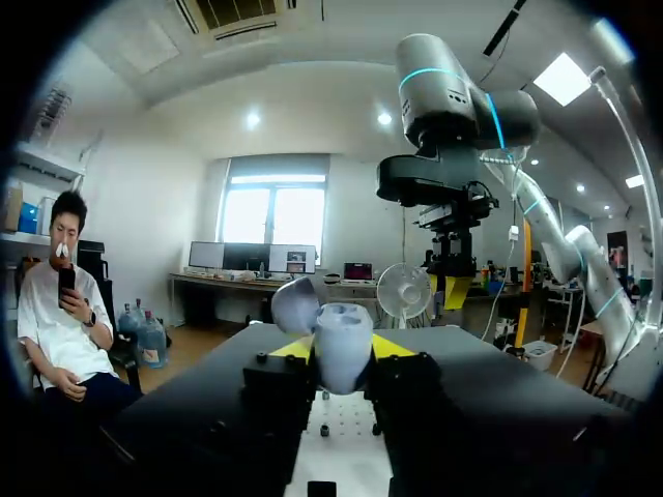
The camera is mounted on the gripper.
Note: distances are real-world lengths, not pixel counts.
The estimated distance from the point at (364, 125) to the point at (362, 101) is 0.42m.
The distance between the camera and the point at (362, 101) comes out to 1.89m.
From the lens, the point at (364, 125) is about 2.30m away.
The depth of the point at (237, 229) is 2.99m.
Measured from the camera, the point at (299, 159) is 2.97m away.
